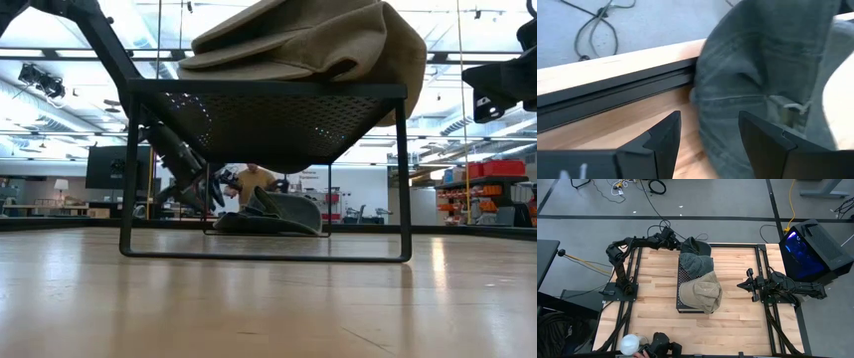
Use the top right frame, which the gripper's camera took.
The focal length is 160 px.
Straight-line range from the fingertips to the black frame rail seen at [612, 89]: seven centimetres.
